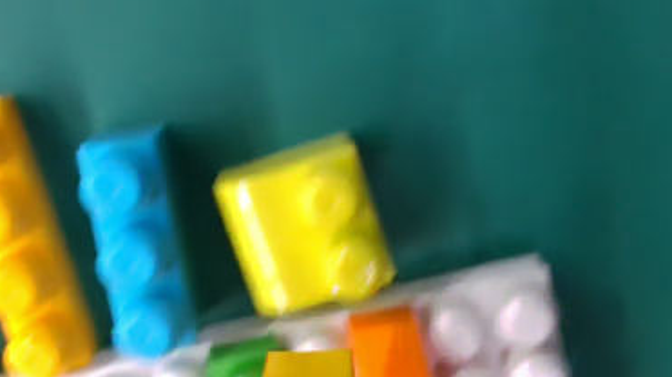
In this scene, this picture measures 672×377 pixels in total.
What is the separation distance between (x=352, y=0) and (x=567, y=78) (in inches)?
4.17

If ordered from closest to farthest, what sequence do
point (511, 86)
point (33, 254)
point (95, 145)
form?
point (95, 145)
point (33, 254)
point (511, 86)

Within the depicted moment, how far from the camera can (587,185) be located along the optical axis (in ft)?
1.297

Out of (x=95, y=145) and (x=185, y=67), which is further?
(x=185, y=67)

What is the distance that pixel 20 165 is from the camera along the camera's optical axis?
35.6 centimetres

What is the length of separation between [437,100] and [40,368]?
8.48 inches

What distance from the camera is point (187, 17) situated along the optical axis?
1.194 ft

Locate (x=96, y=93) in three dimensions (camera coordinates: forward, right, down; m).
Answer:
(0.369, -0.108, -0.043)

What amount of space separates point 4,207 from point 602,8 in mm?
276

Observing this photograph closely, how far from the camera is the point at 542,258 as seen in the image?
403 millimetres

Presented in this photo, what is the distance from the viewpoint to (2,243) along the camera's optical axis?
34.5cm

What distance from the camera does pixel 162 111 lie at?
37.3 cm

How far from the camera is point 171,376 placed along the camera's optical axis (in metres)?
0.362

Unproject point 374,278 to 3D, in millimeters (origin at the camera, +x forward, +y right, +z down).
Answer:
(337, 16, 37)

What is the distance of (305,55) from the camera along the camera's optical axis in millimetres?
371

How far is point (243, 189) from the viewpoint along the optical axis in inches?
13.62

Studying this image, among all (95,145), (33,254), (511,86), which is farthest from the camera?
(511,86)

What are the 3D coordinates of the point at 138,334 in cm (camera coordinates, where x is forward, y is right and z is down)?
(33.6, -8.2, 6.1)

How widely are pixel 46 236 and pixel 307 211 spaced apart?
12.3 cm

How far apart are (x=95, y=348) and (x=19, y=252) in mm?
68

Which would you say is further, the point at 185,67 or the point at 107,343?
the point at 107,343

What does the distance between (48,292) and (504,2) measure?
0.788 feet

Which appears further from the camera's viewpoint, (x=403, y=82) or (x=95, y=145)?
(x=403, y=82)
